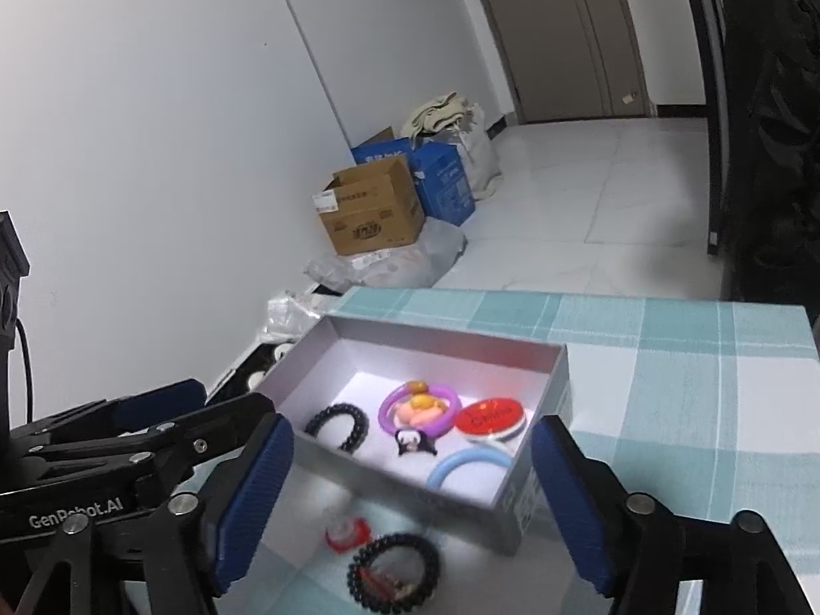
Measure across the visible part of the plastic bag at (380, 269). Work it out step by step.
Real size ≈ 44.0 cm
Edge pixels: (330, 288), (465, 239)
Size in pixels = √((465 - 330)² + (288 - 239)²) = 144 px
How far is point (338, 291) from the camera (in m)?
1.23
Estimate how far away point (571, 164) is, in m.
1.59
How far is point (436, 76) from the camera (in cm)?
171.6
